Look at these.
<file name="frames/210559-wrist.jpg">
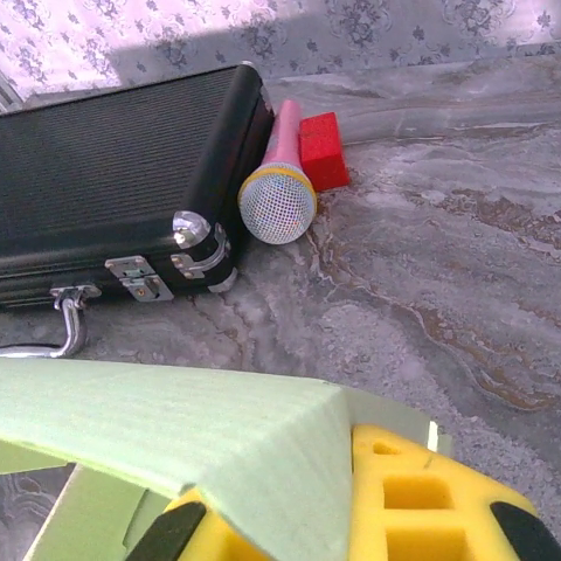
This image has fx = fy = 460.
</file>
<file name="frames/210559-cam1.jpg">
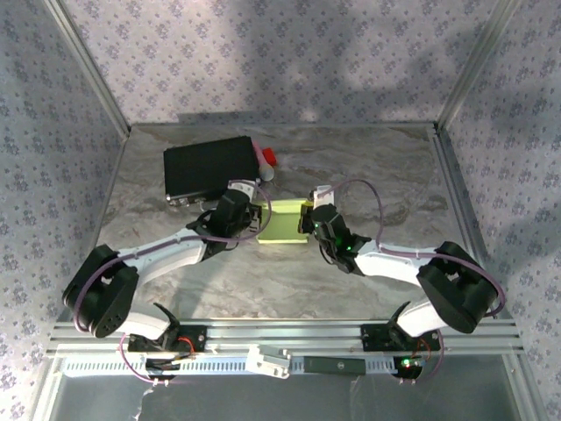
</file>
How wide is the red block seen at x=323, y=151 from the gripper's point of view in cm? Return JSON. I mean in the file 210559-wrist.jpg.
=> {"estimate_cm": 3.2}
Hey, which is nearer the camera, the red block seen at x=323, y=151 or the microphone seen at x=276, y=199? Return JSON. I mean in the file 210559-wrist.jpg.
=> {"estimate": "microphone"}
